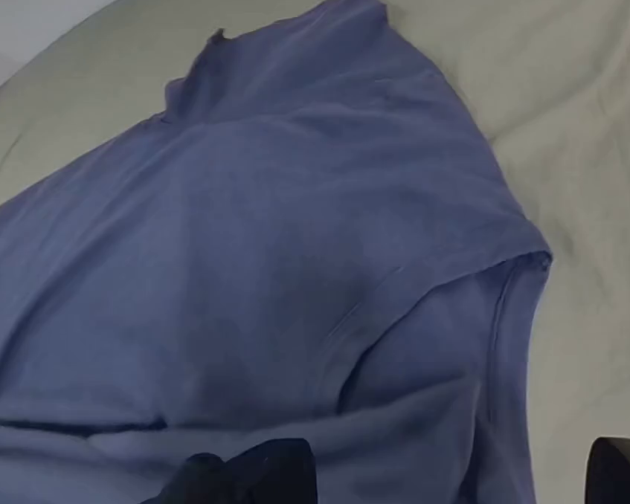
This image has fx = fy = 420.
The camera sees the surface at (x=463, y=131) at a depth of 0.219 m.
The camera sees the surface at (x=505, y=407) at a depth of 0.143 m.
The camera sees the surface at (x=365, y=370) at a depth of 0.173 m.
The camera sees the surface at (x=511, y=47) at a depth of 0.258 m.
